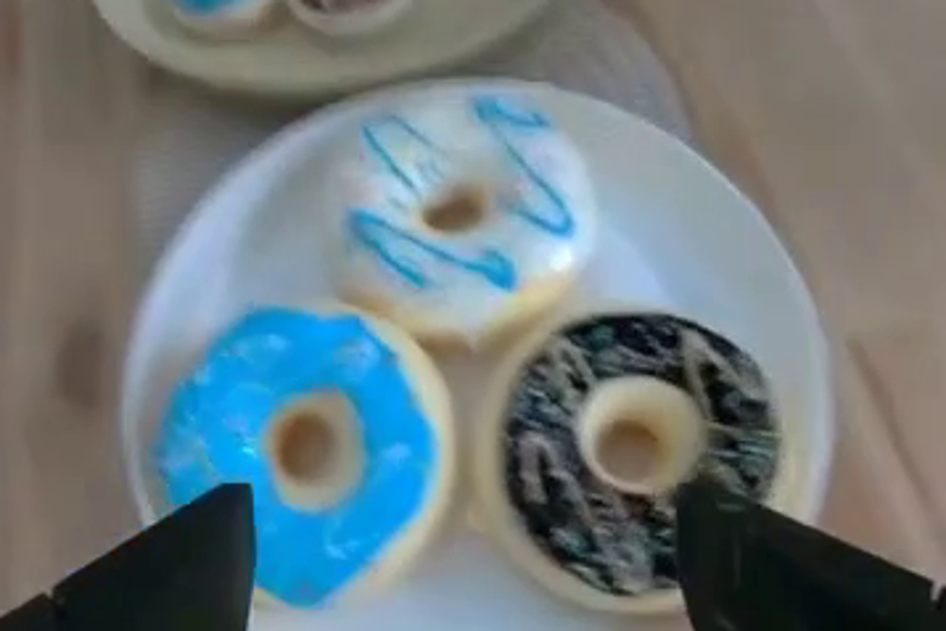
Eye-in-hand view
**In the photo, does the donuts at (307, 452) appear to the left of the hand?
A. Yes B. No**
A

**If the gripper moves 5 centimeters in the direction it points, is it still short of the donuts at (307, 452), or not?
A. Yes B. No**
A

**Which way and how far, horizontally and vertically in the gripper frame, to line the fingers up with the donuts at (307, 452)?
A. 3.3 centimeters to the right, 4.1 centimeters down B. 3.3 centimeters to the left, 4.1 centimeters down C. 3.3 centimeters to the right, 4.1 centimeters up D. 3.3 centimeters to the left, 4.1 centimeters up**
B

